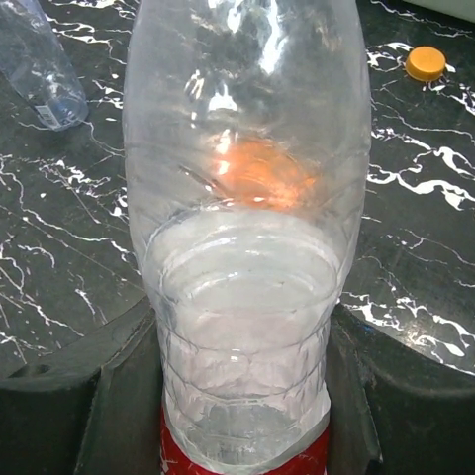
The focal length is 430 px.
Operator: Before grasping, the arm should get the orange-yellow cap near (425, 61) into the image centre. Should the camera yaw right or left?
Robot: right
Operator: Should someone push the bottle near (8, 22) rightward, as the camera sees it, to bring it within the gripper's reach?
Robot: yes
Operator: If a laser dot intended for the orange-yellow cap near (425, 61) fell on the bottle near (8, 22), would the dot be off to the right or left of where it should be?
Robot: left
